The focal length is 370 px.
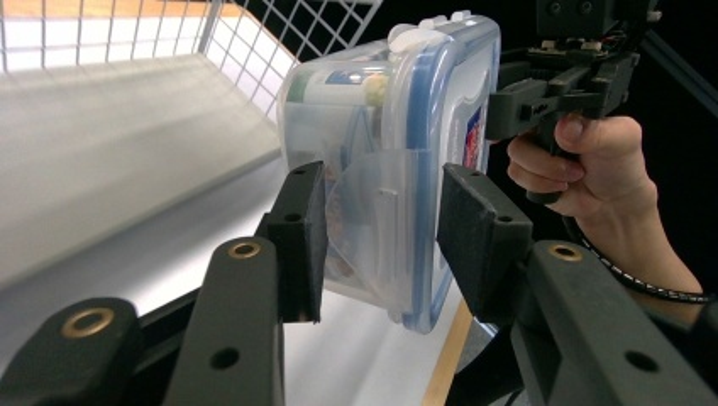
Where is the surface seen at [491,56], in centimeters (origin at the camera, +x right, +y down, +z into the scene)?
(6.2, -6.9, 17.2)

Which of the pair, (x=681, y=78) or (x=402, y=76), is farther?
(x=681, y=78)

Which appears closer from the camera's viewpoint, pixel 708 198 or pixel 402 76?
pixel 402 76

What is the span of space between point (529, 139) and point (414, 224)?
0.183 meters

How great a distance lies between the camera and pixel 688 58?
95.5 cm

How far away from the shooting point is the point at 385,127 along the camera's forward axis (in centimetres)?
11.0

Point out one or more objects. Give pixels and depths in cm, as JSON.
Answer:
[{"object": "container", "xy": [398, 127], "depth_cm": 10.7}]

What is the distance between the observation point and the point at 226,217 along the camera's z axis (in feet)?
1.064

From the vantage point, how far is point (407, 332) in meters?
0.360

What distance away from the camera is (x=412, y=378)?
33.1cm

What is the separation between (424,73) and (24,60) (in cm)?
36.8

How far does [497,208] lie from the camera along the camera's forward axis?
8.2 centimetres

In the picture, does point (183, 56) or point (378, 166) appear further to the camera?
point (183, 56)

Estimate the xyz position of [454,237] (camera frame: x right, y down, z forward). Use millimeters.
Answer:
(26, 9, 99)

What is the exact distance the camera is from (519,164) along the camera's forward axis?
26.9 cm

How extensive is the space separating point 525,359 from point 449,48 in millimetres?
88

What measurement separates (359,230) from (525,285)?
0.223 ft

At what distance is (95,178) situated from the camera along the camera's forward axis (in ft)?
0.867
